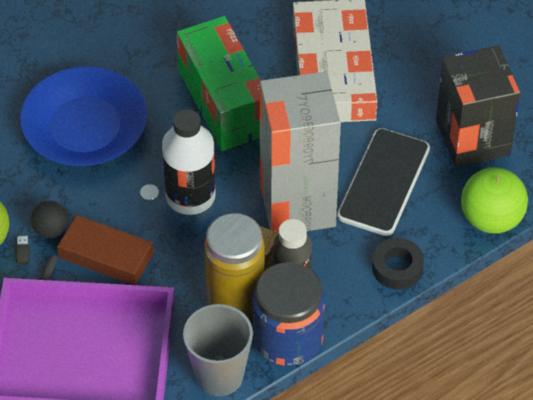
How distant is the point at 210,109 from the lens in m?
2.447

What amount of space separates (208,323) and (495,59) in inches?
18.09

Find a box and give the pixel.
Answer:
(299, 150)

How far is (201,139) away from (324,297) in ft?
0.761

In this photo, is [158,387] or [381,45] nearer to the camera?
[158,387]

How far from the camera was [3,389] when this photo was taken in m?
2.272

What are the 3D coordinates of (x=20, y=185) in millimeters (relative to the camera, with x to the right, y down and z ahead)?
(-286, -17, 2436)

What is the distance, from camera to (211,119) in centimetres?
246.0

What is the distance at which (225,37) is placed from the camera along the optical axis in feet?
8.110

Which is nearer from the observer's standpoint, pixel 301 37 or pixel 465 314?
pixel 301 37

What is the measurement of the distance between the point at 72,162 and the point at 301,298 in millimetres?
364

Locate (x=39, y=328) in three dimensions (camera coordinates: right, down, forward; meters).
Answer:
(-0.251, 0.142, 2.317)

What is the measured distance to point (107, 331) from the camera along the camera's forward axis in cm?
231.5

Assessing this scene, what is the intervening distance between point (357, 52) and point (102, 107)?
313mm

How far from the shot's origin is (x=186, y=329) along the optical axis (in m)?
2.218

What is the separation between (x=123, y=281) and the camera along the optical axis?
2355 mm

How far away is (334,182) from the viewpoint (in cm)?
233.0
